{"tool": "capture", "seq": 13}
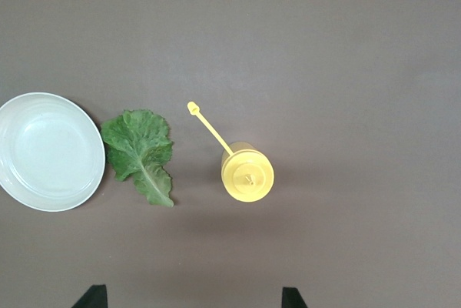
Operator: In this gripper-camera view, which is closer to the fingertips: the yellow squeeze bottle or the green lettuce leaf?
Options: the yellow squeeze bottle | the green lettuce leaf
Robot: the yellow squeeze bottle
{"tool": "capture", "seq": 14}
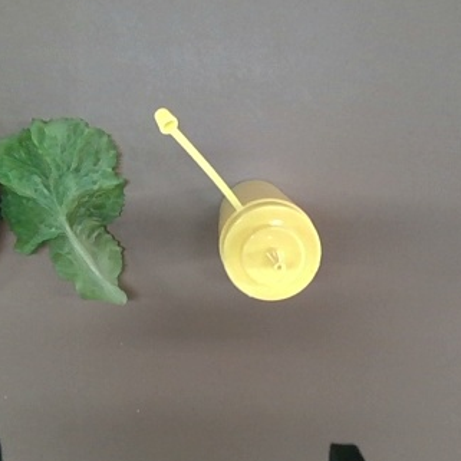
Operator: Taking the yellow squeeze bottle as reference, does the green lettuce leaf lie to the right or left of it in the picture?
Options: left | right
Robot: left
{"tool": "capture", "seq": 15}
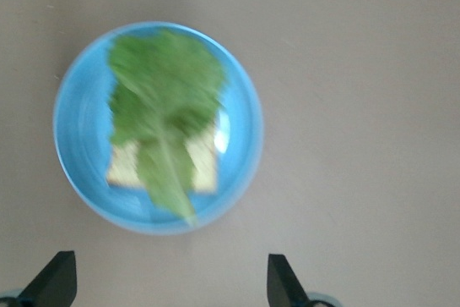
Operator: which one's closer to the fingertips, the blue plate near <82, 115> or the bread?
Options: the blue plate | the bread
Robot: the bread
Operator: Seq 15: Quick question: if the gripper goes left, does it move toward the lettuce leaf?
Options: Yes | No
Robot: Yes
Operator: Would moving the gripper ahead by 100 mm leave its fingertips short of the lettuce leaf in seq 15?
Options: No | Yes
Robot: Yes
